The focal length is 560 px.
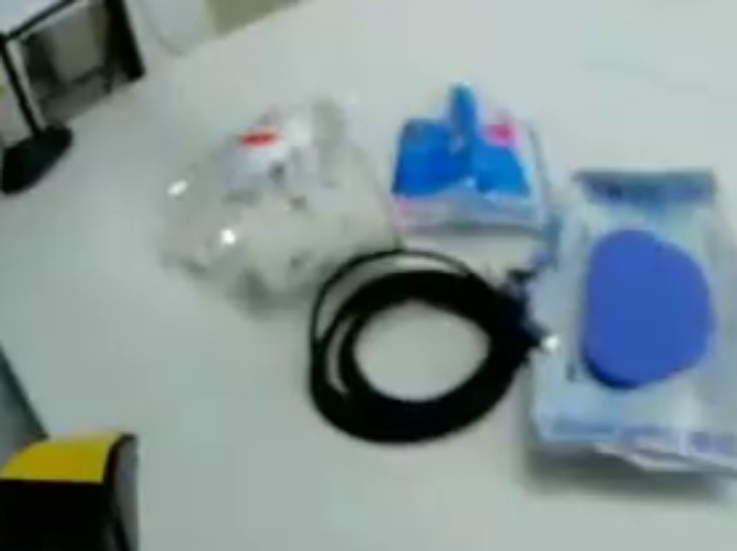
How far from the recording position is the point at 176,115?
0.544 metres

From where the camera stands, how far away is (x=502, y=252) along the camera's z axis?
1.108 ft

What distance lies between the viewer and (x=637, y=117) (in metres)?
0.426

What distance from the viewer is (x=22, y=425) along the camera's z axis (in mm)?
297

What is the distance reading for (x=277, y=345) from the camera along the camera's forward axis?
0.312 meters

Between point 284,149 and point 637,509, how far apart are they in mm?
295

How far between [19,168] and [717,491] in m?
0.610

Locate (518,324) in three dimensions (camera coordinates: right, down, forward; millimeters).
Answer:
(75, 26, 278)

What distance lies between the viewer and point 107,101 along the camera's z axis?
609 millimetres

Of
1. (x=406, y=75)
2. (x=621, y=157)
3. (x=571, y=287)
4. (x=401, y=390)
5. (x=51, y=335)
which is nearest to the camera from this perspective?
(x=401, y=390)

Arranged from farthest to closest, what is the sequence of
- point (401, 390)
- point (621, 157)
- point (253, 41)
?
point (253, 41), point (621, 157), point (401, 390)

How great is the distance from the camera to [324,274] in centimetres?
31.4

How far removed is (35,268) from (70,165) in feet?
0.511

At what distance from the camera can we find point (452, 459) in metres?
0.248

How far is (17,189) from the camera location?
481mm

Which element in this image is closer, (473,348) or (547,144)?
(473,348)

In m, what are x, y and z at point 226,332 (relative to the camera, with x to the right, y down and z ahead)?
(-0.084, 0.035, 0.325)

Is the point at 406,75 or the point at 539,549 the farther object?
the point at 406,75

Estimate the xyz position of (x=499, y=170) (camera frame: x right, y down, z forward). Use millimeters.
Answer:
(86, -68, 358)

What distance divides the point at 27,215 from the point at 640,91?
0.582 meters

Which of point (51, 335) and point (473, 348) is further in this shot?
point (51, 335)

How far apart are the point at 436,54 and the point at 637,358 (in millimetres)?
421
